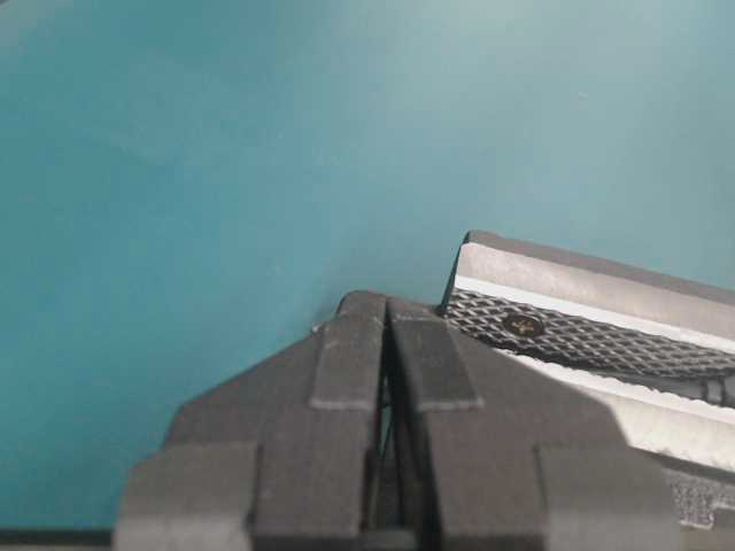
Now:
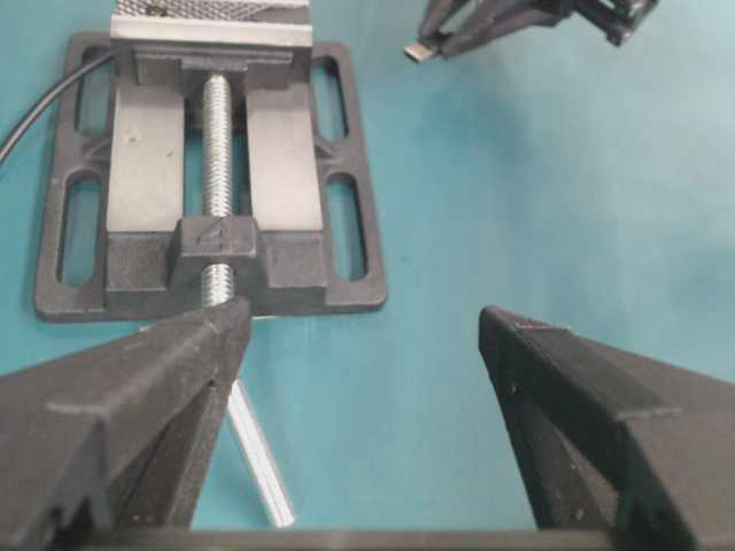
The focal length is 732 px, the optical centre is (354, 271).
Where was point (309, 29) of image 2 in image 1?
out of view
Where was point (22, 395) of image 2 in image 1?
on the gripper
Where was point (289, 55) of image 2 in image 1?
out of view
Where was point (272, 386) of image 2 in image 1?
out of view
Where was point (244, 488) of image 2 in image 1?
out of view
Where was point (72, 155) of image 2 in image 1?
out of view
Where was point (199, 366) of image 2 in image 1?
on the gripper
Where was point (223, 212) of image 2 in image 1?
out of view
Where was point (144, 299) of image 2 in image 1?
out of view
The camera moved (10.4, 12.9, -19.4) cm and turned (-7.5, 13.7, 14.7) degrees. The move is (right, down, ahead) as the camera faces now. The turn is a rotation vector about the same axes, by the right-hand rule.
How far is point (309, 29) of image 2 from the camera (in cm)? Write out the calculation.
Match in image 1: out of view, so can't triangulate
Estimated depth ~ 38.0 cm
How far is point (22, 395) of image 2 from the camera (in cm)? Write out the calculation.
Match in image 1: it moves with the camera, so can't triangulate
Estimated depth ~ 9.4 cm
